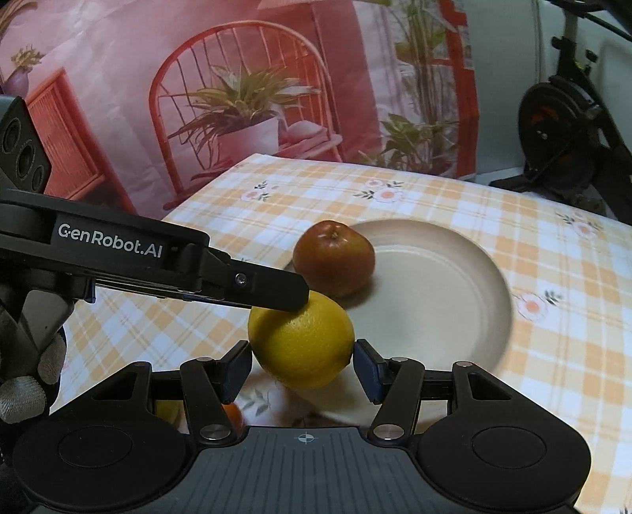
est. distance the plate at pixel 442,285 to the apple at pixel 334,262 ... 0.096 m
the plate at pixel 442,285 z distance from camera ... 0.230 m
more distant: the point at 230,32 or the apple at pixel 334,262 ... the point at 230,32
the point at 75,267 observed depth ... 0.069 m
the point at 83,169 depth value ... 0.498 m
